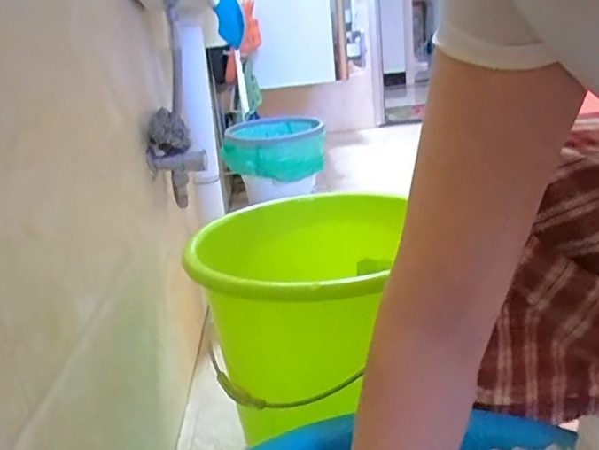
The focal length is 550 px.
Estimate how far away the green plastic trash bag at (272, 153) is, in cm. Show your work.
Endpoints: (220, 149), (324, 149)
Real span ≈ 28.0 cm
Apparent span = 324 - 220 = 104 px
Depth = focal length × real span / apparent span = 550 × 28.0 / 104 = 148.1 cm
